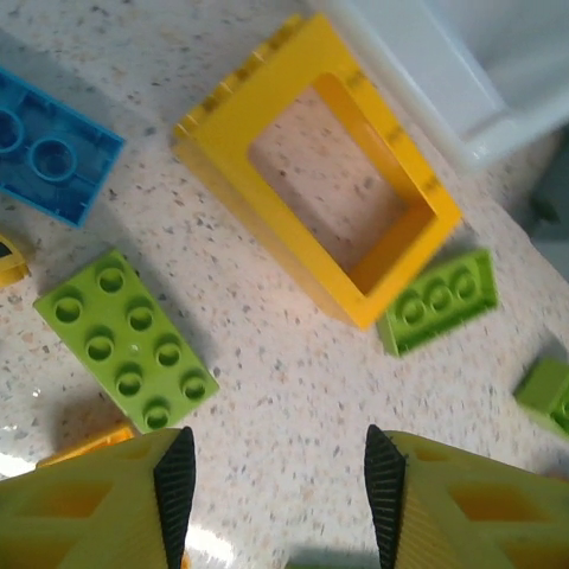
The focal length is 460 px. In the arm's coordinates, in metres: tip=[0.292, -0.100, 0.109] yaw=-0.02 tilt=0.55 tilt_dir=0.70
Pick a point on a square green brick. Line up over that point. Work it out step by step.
Square green brick: pixel (102, 313)
Going straight down, the gripper lands at: (190, 355)
Gap right in the picture ≈ -0.029 m
Gap up in the picture ≈ 0.017 m
Picture right, in the arm's axes = (cos(yaw), sin(yaw)) = (cos(-0.02), sin(-0.02)) = (1.000, -0.020)
Picture up, in the arm's axes = (-sin(yaw), cos(yaw)) = (0.020, 1.000)
Move = gap right · picture right + gap up · picture up = -0.029 · (1.000, -0.020) + 0.017 · (0.020, 1.000) = (-0.029, 0.018) m
New position = tip + move = (0.292, -0.100) + (-0.029, 0.018) = (0.263, -0.082) m
Distance to move = √((-0.029)² + 0.018²) = 0.034 m
Lined up before the move (within 0.02 m)? 0.034 ≥ 0.02, so no
